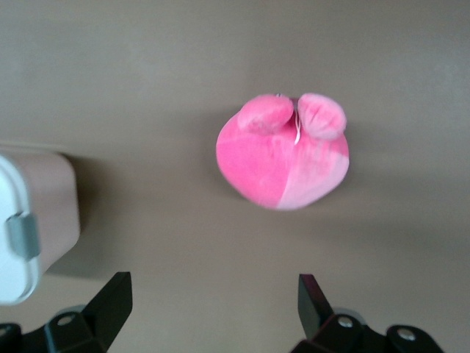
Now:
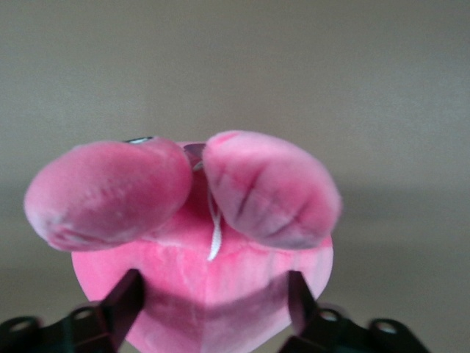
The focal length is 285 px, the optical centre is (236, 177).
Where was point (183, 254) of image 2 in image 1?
[283, 141]
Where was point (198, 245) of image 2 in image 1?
[290, 138]
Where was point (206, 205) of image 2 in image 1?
[295, 123]
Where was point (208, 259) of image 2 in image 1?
[294, 143]
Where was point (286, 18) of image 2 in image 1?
[338, 22]
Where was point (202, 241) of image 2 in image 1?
[291, 136]
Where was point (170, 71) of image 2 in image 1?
[263, 54]
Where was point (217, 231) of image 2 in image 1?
[298, 132]
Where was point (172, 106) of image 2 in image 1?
[263, 75]
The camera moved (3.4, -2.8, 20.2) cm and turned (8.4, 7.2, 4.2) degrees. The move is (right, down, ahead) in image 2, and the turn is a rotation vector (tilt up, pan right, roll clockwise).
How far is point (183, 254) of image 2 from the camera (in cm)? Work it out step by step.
In image 1: (283, 141)
Lens distortion: small
With the camera's turn undone = (283, 141) rotated by (-8.4, -7.2, -4.2) degrees = (245, 181)
Disparity in y = 181 - 254 = -73 px
Pixels from centre = 181 - 177 = 4 px
Depth = (focal length * move down - pixels from centre * move ahead) / disparity = (285 * (-2.8) - 4 * 20.2) / (-73) = (-798 - 80.8) / (-73) = -878.8 / (-73) = 12.0 cm
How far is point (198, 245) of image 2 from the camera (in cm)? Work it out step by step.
In image 1: (290, 138)
Lens distortion: small
With the camera's turn undone = (290, 138) rotated by (-8.4, -7.2, -4.2) degrees = (252, 178)
Disparity in y = 178 - 245 = -67 px
Pixels from centre = 178 - 177 = 1 px
Depth = (focal length * move down - pixels from centre * move ahead) / disparity = (285 * (-2.8) - 1 * 20.2) / (-67) = (-798 - 20.2) / (-67) = -818.2 / (-67) = 12.2 cm
